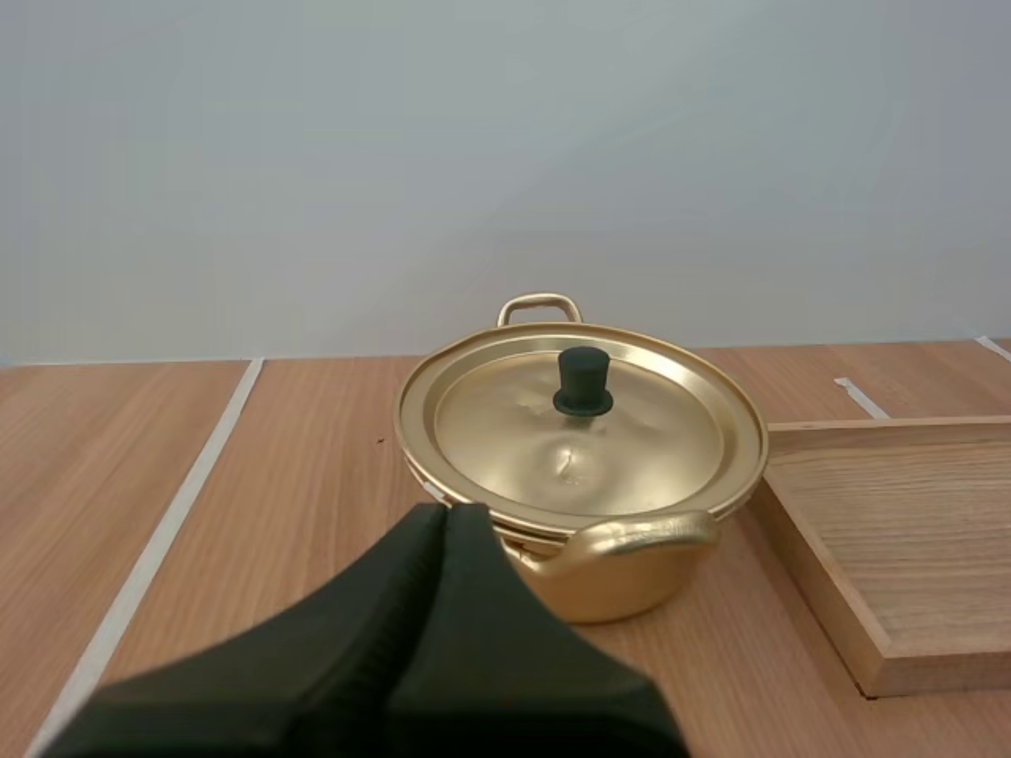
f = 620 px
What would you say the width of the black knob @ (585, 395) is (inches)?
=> 0.8
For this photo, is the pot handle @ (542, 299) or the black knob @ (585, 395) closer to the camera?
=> black knob
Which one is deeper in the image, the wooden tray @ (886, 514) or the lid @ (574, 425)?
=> wooden tray
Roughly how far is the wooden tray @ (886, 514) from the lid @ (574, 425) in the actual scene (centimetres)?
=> 18.8
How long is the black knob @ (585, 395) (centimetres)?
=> 3.2
